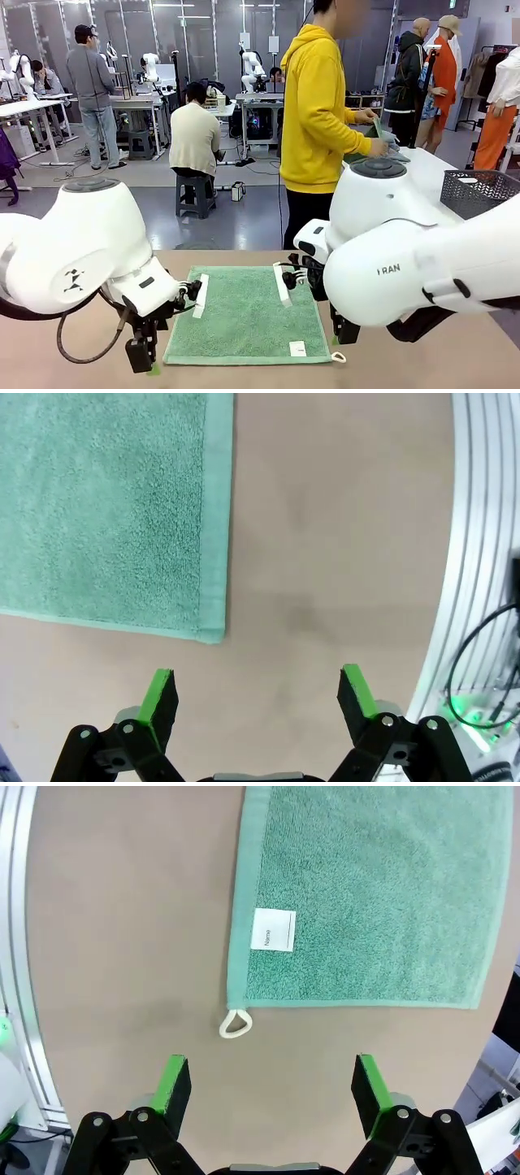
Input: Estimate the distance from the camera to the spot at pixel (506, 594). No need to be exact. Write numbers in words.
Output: Thirty-three centimetres
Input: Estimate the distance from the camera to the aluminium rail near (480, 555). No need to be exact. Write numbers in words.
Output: Thirty-one centimetres
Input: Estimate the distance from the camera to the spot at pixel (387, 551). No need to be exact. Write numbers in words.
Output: Nineteen centimetres
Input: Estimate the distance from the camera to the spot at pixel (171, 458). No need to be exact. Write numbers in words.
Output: Nineteen centimetres
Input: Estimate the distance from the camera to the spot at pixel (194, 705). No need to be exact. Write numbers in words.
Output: Twenty-four centimetres
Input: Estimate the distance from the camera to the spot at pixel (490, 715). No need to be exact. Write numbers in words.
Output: Thirty-four centimetres
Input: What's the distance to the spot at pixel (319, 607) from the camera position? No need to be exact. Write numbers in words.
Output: Twenty-one centimetres
